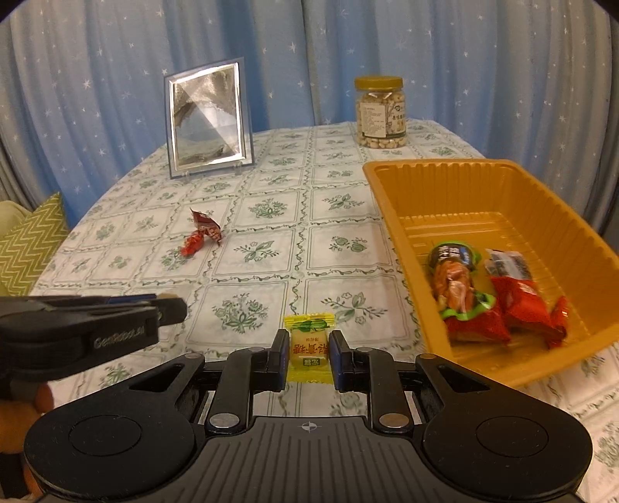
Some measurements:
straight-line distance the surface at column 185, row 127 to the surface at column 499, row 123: 88 centimeters.
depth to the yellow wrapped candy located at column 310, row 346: 14 centimeters.
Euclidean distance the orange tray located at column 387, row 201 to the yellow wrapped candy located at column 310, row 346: 16 centimeters.
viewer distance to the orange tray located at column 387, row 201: 24 centimeters.
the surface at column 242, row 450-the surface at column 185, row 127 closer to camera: The surface at column 242, row 450.
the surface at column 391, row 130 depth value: 48 centimeters.
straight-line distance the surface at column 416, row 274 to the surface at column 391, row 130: 41 centimeters.
